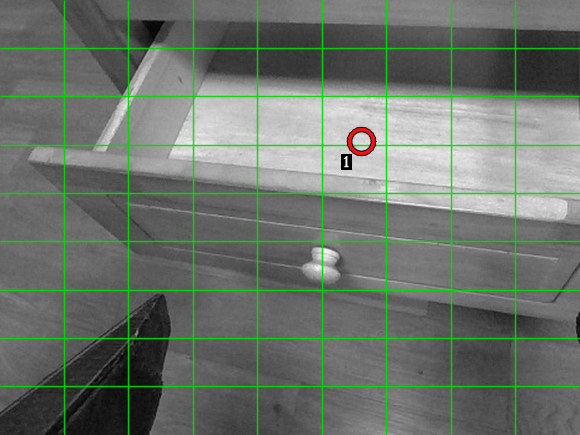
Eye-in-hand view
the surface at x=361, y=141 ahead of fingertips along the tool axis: 11.5 inches
